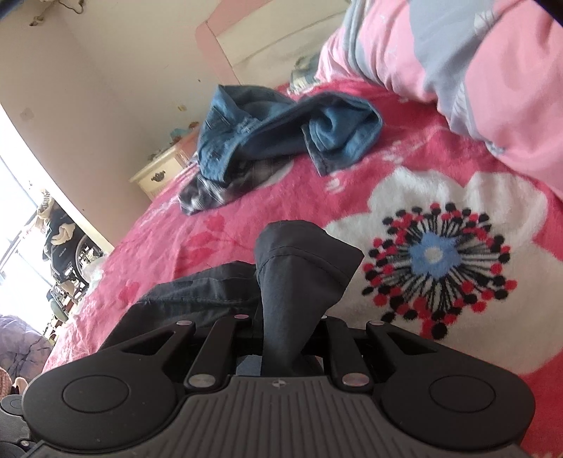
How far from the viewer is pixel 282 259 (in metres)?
0.109

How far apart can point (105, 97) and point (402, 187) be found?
6.286ft

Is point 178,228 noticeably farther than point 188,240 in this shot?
Yes

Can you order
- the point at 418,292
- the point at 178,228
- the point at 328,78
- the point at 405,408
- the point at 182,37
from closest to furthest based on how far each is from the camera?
the point at 405,408 < the point at 418,292 < the point at 178,228 < the point at 328,78 < the point at 182,37

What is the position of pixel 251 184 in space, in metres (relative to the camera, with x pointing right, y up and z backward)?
(-0.048, 0.097, -0.420)

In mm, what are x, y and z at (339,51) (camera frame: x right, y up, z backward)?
(131, 428, -462)

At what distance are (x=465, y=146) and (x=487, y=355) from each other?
0.739ft

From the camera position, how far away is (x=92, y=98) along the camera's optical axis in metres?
1.207

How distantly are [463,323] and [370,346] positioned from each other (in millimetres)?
93

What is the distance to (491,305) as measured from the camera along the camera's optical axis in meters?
0.119

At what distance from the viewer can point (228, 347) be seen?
73mm

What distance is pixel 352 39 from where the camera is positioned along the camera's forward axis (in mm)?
353

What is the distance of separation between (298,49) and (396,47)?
31.43 inches

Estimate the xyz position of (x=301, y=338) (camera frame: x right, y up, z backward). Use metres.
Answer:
(0.007, -0.033, -0.087)

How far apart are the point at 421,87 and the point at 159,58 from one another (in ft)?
4.915

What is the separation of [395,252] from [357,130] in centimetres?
20.3

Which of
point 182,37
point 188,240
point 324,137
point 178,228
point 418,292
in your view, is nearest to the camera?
point 418,292

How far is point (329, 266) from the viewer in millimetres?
109

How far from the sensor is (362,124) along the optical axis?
318 mm

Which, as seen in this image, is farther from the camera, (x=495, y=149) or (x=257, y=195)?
(x=257, y=195)

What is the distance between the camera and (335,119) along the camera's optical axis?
0.330 metres

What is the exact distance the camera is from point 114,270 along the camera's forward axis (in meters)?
0.536

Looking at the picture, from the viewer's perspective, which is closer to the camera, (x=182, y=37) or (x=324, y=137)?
(x=324, y=137)
